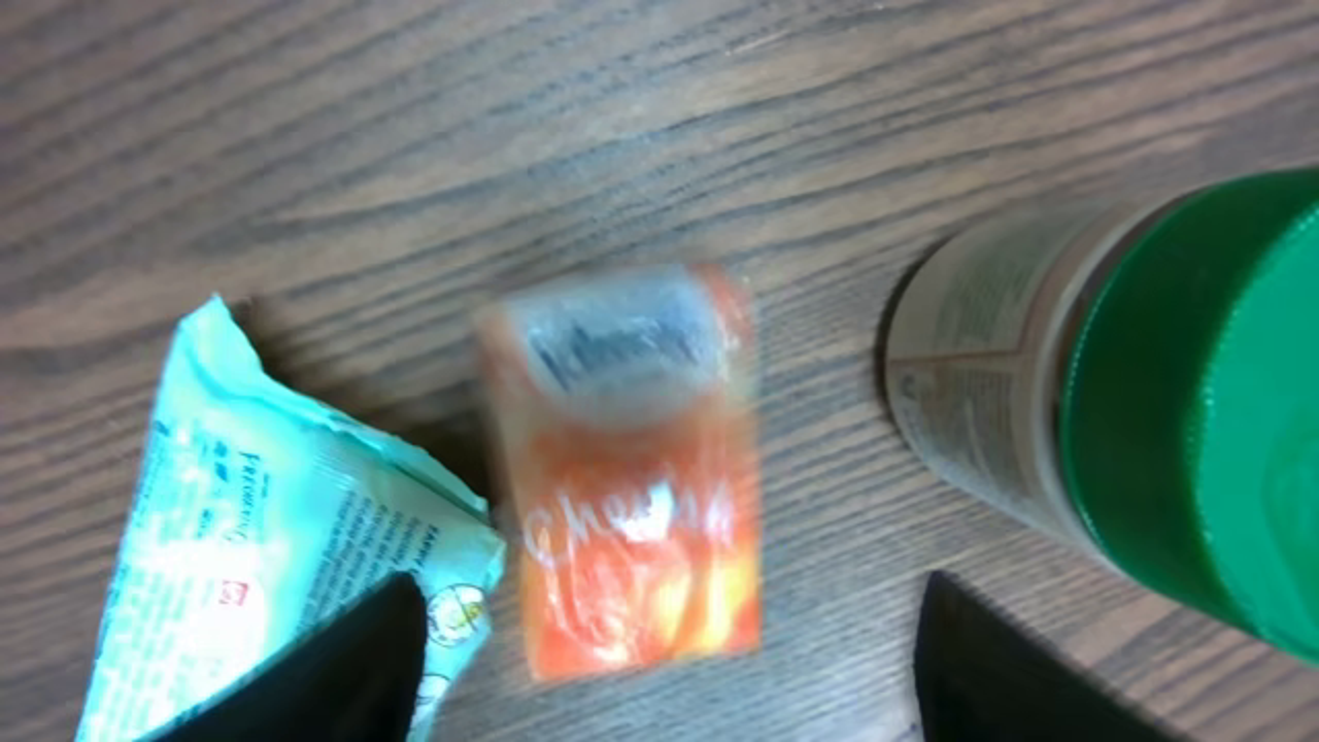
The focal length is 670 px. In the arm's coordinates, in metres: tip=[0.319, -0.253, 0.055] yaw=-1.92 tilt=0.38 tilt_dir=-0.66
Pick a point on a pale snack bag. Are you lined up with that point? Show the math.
Pale snack bag: pixel (615, 349)
Where the gripper would land: (635, 535)
Offset right in the image: about -0.004 m
Offset up in the image: about 0.035 m
Image right, in the arm's axes = (cos(yaw), sin(yaw)) = (cos(-1.92), sin(-1.92)) = (-0.342, -0.940)
Image up, in the arm's axes = (-sin(yaw), cos(yaw)) = (0.940, -0.342)
Move = offset right * image right + offset up * image up = -0.004 * (-0.342, -0.940) + 0.035 * (0.940, -0.342) = (0.034, -0.008) m
New position = tip + move = (0.319, -0.253) + (0.034, -0.008) = (0.353, -0.261) m
Distance to move = sqrt(0.034^2 + (-0.008)^2) = 0.035 m
Lined up (within 0.02 m)? 0.035 >= 0.02, so no
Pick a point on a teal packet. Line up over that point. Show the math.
Teal packet: pixel (295, 506)
Where the gripper would land: (635, 535)
Offset right in the image: about -0.061 m
Offset up in the image: about 0.007 m
Image right, in the arm's axes = (cos(yaw), sin(yaw)) = (cos(-1.92), sin(-1.92)) = (-0.342, -0.940)
Image up, in the arm's axes = (-sin(yaw), cos(yaw)) = (0.940, -0.342)
Move = offset right * image right + offset up * image up = -0.061 * (-0.342, -0.940) + 0.007 * (0.940, -0.342) = (0.027, 0.055) m
New position = tip + move = (0.319, -0.253) + (0.027, 0.055) = (0.346, -0.198) m
Distance to move = sqrt(0.027^2 + 0.055^2) = 0.061 m
Already lined up (within 0.02 m)? 0.061 >= 0.02, so no
